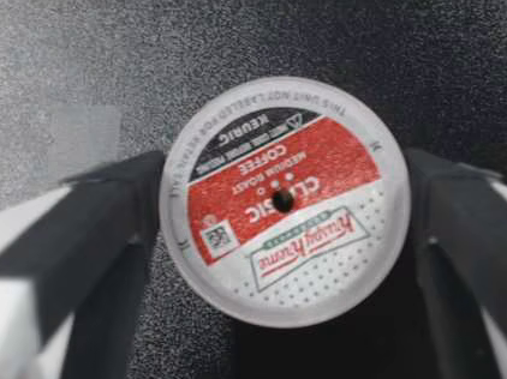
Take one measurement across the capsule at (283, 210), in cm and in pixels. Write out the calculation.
Physical size ≈ 4.9 cm
Opposite edges: (267, 326), (302, 79)
Size in the image = √((302 - 267)² + (326 - 79)²) = 249 px
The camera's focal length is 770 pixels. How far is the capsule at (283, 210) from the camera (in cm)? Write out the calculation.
Depth = focal length · physical size / size in the image = 770 · 4.9 / 249 = 15.2 cm
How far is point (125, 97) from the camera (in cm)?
19.6
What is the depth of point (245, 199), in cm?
15.3
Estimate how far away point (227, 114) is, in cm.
15.3
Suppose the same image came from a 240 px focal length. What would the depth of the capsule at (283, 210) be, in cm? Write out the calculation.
Depth = focal length · physical size / size in the image = 240 · 4.9 / 249 = 4.7 cm
